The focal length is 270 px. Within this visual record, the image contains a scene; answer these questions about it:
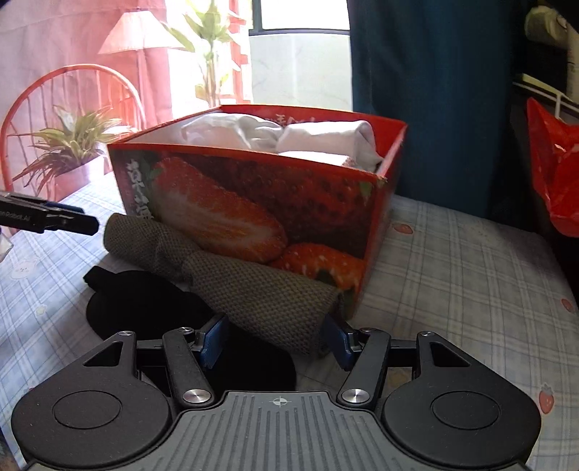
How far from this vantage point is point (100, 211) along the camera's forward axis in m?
0.40

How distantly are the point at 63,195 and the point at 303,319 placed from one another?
63.1 cm

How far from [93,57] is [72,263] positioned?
0.51m

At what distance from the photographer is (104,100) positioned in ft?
1.58

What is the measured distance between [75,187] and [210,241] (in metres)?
0.51

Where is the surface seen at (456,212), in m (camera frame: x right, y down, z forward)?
(0.303, -0.070, 0.378)

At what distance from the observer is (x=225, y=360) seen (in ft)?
0.62

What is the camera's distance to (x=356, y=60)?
34.0 centimetres

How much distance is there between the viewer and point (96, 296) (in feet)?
0.79

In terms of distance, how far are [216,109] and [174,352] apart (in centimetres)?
43.1

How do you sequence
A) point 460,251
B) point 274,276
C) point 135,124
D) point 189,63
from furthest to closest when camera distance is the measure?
1. point 189,63
2. point 135,124
3. point 460,251
4. point 274,276

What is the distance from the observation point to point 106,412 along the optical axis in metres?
0.04

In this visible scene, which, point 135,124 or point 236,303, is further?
point 135,124

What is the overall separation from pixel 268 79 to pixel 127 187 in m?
1.85

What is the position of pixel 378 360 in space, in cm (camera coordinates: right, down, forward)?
(3.0, 3.2, 7.2)

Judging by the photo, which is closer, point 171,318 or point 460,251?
point 171,318

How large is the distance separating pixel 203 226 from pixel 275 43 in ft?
6.37

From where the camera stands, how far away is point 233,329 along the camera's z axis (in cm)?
20.9

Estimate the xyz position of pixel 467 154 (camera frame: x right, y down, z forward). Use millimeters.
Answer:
(301, -156, 327)

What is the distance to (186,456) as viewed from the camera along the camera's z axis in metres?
0.04

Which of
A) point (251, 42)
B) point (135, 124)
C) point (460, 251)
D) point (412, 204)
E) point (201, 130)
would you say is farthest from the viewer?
point (251, 42)

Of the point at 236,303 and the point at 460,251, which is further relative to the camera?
the point at 460,251

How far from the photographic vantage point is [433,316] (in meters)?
0.21
